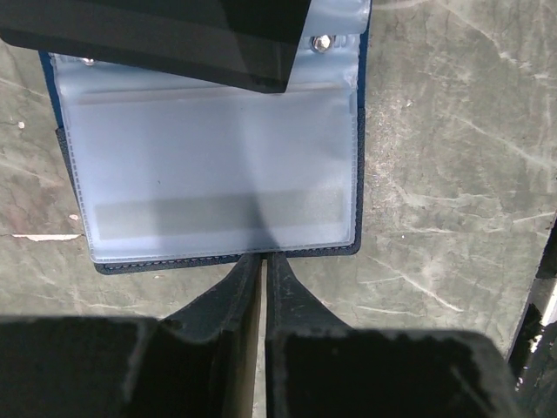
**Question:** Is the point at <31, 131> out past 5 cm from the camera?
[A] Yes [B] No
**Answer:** A

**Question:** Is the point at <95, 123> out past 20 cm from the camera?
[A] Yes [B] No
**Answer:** B

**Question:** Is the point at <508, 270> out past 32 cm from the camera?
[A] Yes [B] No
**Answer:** B

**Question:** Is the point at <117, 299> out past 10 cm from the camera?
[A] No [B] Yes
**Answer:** B

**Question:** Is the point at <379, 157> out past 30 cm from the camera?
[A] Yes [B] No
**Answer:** B

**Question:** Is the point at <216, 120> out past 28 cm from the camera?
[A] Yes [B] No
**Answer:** B

